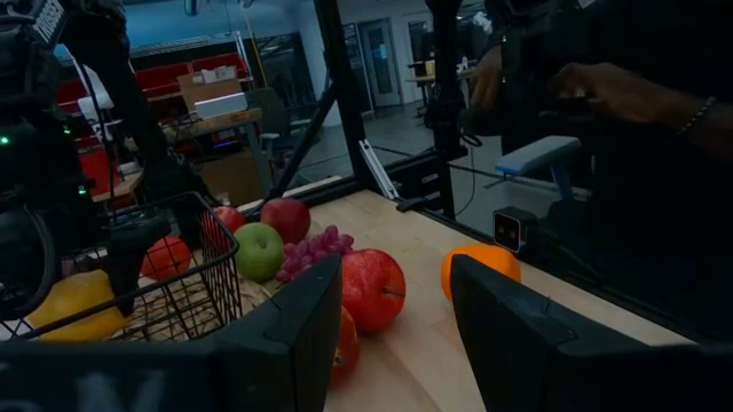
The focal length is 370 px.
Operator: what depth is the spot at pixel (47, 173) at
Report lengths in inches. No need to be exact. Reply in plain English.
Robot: The depth is 13 in.
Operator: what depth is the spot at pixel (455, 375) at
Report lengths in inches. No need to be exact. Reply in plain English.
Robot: The depth is 13 in.
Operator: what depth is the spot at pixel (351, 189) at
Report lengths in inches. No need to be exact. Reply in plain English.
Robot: The depth is 33 in.
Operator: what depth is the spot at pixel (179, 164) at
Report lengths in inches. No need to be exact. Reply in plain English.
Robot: The depth is 26 in.
